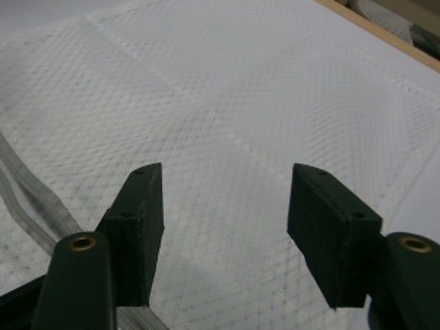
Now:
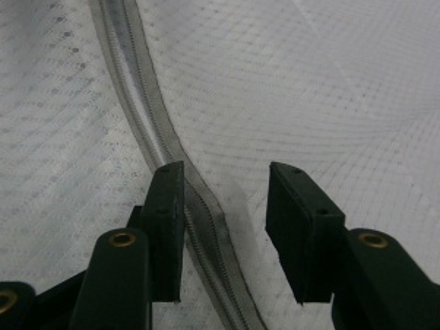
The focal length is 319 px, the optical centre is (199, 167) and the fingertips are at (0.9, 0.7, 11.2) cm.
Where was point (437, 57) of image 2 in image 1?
[249, 42]
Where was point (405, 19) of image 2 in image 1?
[217, 24]
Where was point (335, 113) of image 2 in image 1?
[160, 109]
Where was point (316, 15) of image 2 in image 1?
[135, 45]
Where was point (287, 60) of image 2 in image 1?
[110, 85]
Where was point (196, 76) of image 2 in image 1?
[35, 121]
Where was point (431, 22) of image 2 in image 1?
[242, 19]
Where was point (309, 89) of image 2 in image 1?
[133, 99]
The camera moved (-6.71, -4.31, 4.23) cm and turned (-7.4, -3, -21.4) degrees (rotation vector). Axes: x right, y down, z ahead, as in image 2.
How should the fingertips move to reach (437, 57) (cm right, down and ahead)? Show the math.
Same point in image 1: (249, 42)
Lens distortion: small
Without the rotation = (249, 42) rotated by (7.4, 3, 21.4) degrees = (323, 23)
Parallax in x = 323 − 437 = -114 px
Pixels from centre = 323 − 199 = 124 px
Depth = (focal length × move right − pixels from centre × move ahead) / parallax = (319 × (-6.71) − 124 × 4.23) / (-114) = (-2140.49 − 524.52) / (-114) = -2665.01 / (-114) = 23.4 cm
Right of the camera ≈ 17.7 cm
Down from the camera ≈ -8.1 cm
Offset = (right, down, depth) − fingertips = (17.7, -8.1, 23.4) − (0.9, 0.7, 11.2) = (16.8, -8.8, 12.2) cm
Is that point where the fingertips would close? no
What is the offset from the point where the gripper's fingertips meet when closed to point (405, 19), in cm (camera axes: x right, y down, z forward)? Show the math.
Same point in image 1: (217, 24)
Lens distortion: small
Without the rotation = (217, 24) rotated by (7.4, 3, 21.4) degrees = (298, -8)
Parallax in x = 298 − 405 = -107 px
Pixels from centre = 298 − 199 = 99 px
Depth = (focal length × move right − pixels from centre × move ahead) / parallax = (319 × (-6.71) − 99 × 4.23) / (-107) = (-2140.49 − 418.77) / (-107) = -2559.26 / (-107) = 23.9 cm
Right of the camera ≈ 15.6 cm
Down from the camera ≈ -11.2 cm
Offset = (right, down, depth) − fingertips = (15.6, -11.2, 23.9) − (0.9, 0.7, 11.2) = (14.7, -11.9, 12.7) cm
Is that point where the fingertips would close? no
